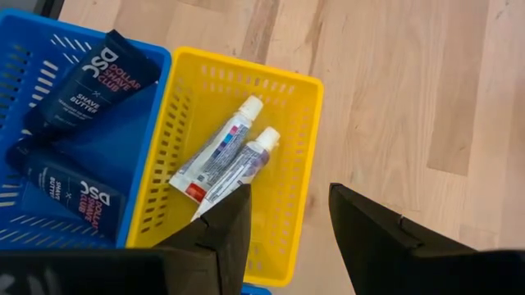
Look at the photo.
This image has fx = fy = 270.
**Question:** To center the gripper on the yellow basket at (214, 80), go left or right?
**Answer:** left

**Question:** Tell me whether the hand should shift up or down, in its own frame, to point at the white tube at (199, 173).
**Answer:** down

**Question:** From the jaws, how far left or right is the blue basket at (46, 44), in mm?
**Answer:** left 171

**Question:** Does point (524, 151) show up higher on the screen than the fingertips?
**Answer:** yes

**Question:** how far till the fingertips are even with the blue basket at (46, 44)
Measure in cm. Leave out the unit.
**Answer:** 11.2

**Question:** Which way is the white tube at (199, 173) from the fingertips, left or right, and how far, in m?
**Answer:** left 0.064

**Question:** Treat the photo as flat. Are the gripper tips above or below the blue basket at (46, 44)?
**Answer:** below

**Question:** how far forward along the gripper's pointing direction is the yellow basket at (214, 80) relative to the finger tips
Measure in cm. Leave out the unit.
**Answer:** 12.7

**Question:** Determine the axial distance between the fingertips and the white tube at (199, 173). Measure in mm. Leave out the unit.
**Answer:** 105

